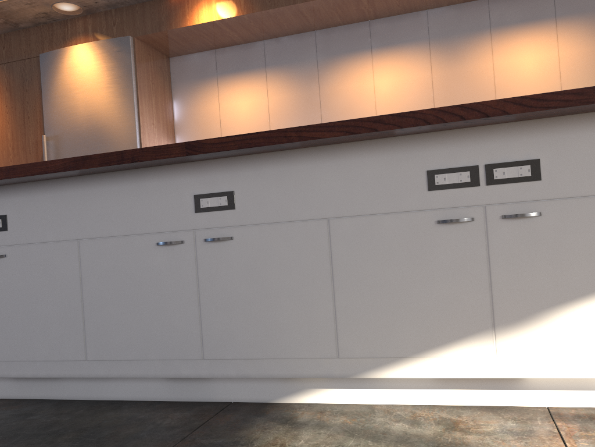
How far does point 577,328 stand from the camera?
157 centimetres

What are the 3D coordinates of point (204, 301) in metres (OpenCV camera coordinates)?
(-0.42, 0.25, 1.91)

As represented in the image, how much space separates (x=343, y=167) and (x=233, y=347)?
0.76 meters

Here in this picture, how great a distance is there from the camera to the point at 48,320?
2097 mm

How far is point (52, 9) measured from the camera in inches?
172

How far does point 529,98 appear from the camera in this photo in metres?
1.49

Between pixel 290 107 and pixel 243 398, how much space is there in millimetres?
3198

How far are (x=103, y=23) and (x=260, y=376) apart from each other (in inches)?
154

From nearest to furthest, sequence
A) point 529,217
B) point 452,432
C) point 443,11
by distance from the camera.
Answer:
point 452,432 < point 529,217 < point 443,11

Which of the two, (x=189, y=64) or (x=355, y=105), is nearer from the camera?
(x=355, y=105)

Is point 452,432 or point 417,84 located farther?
point 417,84

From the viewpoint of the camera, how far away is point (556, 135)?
158cm

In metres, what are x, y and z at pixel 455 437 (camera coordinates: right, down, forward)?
(0.39, 0.57, 1.45)

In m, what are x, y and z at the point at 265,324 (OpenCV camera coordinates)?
(-0.19, 0.32, 1.84)

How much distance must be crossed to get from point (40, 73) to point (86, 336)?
360 cm

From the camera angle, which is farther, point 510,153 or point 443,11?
point 443,11

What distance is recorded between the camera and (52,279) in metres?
2.09

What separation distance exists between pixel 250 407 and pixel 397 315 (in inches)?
25.1

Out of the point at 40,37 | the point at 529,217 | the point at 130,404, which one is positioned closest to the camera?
the point at 529,217

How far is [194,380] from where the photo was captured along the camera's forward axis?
6.52ft

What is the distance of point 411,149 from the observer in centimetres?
170

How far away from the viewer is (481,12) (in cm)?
417

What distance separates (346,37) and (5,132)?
3.26 metres
